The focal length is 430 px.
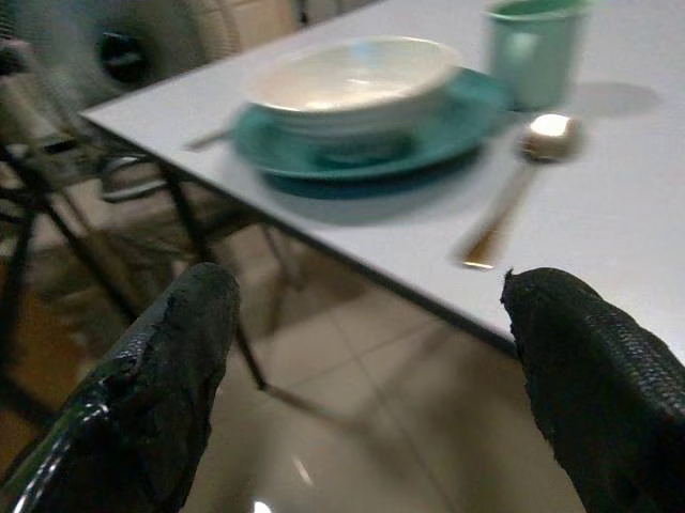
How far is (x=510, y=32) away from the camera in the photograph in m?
0.364

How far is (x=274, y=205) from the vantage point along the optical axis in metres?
0.349

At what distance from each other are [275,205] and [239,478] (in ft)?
2.419

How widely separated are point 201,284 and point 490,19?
0.387 meters

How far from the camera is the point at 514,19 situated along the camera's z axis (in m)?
0.356

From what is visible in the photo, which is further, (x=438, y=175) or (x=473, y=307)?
(x=438, y=175)

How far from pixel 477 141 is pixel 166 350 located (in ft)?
1.119

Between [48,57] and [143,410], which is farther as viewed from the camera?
[48,57]

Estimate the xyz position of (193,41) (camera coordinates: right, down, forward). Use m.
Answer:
(-0.312, -0.442, 0.912)

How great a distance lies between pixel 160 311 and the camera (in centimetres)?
7.3

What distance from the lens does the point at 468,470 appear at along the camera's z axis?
0.826 meters

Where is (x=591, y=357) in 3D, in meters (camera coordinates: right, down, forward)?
(0.040, 0.017, 0.069)

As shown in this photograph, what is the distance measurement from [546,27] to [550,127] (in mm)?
84

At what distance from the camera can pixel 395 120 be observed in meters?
0.314

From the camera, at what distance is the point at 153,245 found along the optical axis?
0.944 metres

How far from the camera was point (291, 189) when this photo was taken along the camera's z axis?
364 mm

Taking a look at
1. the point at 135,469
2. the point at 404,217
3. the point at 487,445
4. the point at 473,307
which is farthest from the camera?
the point at 487,445

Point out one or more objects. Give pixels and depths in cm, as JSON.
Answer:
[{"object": "spoon", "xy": [521, 183], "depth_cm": 31.6}]
